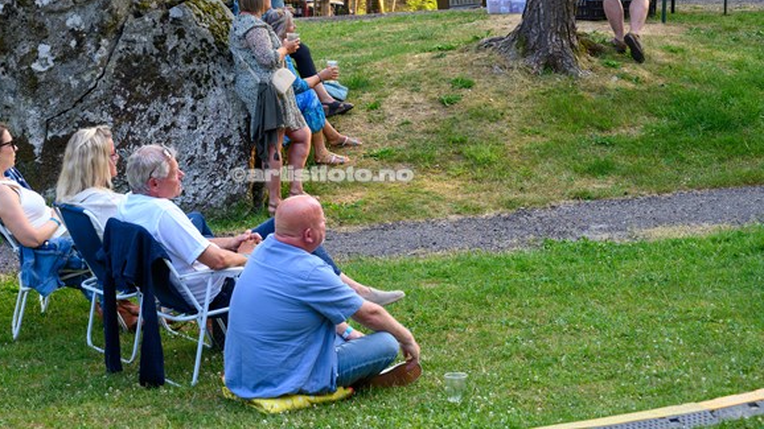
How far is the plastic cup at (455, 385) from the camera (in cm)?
656.3
